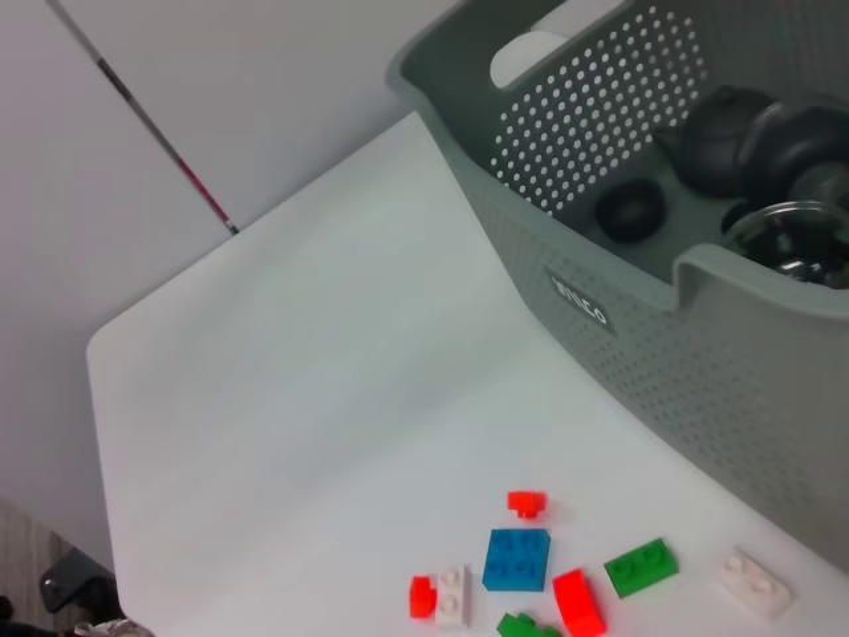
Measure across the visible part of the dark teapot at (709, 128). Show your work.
True span ≈ 7.0 cm
Edge pixels: (688, 185), (725, 86)
Span in the image = √((725 - 688)² + (185 - 86)²) = 106 px
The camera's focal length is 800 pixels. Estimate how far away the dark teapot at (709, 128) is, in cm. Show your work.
Distance from the camera = focal length × true span / span in the image = 800 × 7.0 / 106 = 52.8 cm
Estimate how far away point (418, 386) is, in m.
0.56
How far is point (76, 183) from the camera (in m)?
0.76
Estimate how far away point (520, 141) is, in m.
0.54
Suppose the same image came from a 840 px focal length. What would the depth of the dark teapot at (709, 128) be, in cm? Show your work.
Distance from the camera = focal length × true span / span in the image = 840 × 7.0 / 106 = 55.5 cm
